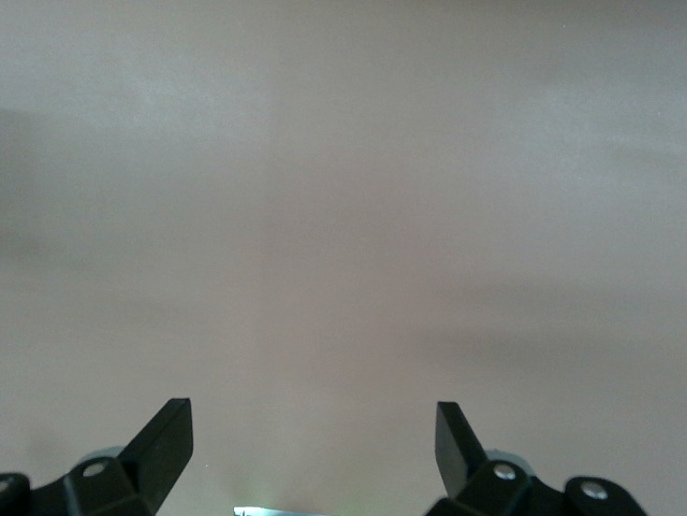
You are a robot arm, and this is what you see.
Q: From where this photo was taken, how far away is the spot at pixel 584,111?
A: I'd estimate 0.540 metres.
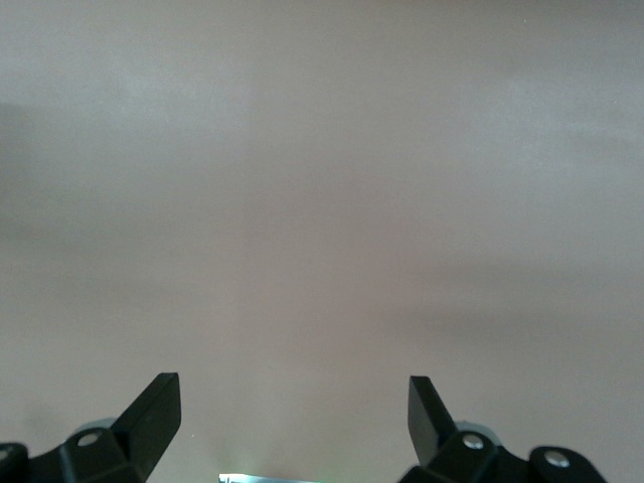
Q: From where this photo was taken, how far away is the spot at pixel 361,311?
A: I'd estimate 0.609 metres.
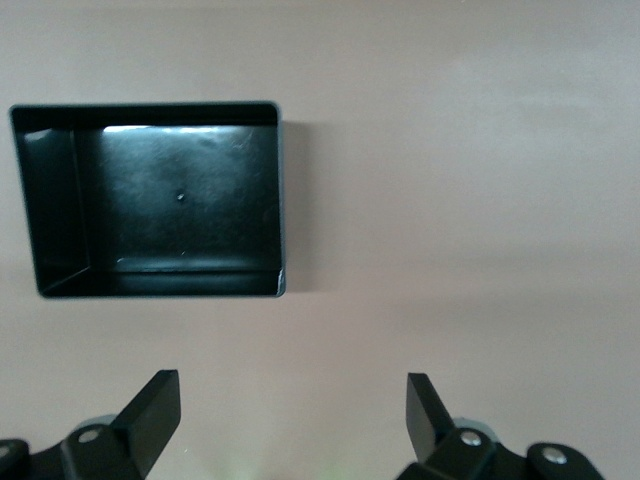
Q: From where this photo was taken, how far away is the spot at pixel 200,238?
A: I'd estimate 0.582 metres.
